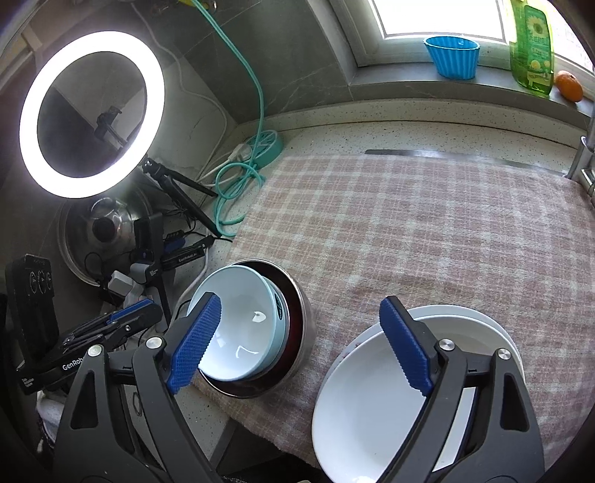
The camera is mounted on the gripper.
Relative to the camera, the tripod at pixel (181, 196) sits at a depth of 390 mm.
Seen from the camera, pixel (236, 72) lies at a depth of 429 mm.
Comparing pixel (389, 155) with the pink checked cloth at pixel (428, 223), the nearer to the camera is the pink checked cloth at pixel (428, 223).
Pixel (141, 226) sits 346 mm from the camera.
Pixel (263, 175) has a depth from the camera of 486 mm.
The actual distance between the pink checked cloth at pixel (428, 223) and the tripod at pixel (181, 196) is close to 408 mm.
